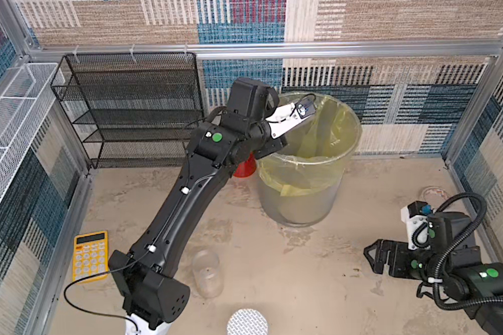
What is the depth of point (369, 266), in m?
0.990
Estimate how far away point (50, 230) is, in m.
1.074
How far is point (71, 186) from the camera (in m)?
1.203
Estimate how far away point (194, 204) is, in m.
0.555
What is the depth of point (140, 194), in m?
1.153
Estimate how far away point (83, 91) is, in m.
1.040
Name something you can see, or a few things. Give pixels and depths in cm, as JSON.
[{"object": "white wire mesh basket", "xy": [33, 89], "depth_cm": 93.4}]
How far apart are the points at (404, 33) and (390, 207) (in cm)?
47.1
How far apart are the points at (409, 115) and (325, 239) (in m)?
0.469
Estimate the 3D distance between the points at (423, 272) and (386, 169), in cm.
59.4
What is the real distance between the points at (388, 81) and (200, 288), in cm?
75.6
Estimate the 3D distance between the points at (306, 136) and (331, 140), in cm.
7.6
